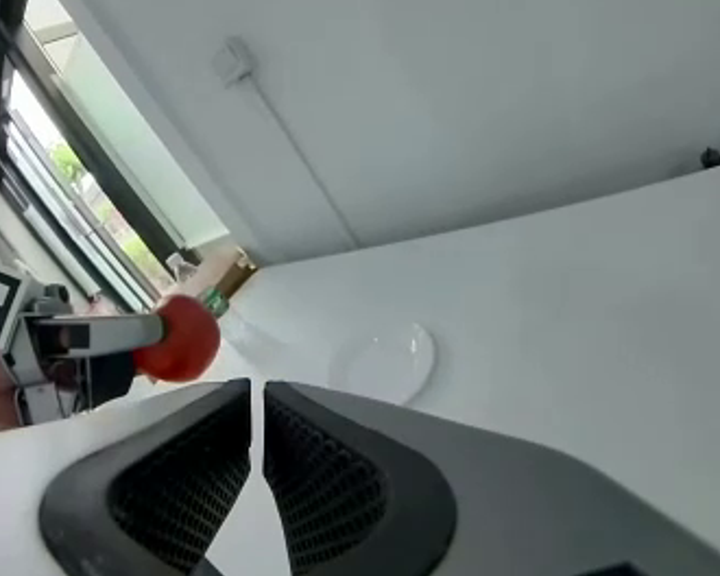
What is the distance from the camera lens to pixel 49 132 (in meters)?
1.399

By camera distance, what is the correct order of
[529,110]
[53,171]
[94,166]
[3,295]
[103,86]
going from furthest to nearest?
1. [53,171]
2. [94,166]
3. [103,86]
4. [529,110]
5. [3,295]

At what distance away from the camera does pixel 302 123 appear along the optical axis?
63.9 centimetres

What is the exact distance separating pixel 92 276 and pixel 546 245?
321.5cm

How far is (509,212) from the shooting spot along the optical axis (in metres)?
0.653

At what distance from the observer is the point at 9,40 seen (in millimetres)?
759

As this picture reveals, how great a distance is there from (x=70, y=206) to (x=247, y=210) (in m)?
1.948

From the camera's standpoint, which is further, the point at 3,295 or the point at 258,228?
the point at 258,228

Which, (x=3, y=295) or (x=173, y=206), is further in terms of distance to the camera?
(x=173, y=206)

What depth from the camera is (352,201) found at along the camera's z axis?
752 millimetres

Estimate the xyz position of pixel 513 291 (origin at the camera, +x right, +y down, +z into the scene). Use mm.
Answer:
(196, 8, 432)

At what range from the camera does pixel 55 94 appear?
3.296 ft

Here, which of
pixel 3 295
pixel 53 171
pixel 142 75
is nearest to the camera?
pixel 3 295

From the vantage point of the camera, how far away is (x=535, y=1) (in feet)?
1.266

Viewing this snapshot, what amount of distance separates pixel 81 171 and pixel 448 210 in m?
2.334

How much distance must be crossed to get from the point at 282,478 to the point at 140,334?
19.1cm

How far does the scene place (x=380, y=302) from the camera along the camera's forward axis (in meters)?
0.554

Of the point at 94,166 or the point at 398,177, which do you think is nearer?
the point at 398,177

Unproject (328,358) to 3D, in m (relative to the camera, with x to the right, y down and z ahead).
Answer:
(-0.045, 0.108, 0.513)

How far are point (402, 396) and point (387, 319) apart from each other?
142 millimetres

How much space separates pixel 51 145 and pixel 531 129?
268.4 centimetres

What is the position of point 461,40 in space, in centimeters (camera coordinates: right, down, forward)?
(19.0, -38.5, 45.8)

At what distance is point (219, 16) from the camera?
49.1cm
